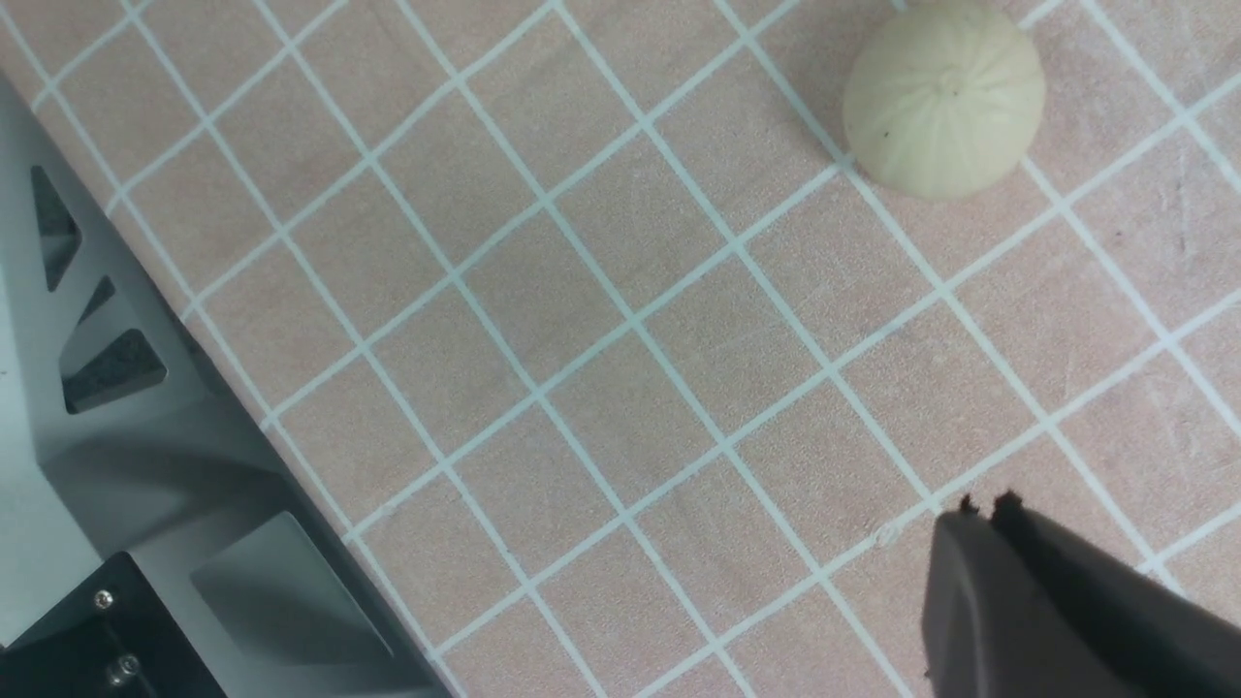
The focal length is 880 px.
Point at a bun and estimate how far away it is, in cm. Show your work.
Location: (942, 98)
Endpoints: (842, 99), (1045, 99)
Span in pixels = 1045 − 842 = 203 px
Real span ≈ 5.2 cm
Depth = focal length × real span ÷ span in pixels = 880 × 5.2 ÷ 203 = 22.5 cm
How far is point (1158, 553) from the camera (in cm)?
25.4
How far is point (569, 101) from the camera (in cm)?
28.2
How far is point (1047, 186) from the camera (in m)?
0.257
